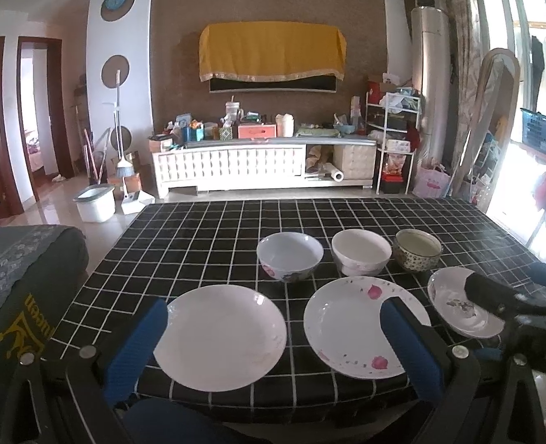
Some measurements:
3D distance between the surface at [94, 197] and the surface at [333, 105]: 2.0 m
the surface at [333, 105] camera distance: 2.0 m
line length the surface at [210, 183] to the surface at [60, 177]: 2.7 m
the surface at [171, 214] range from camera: 0.7 m
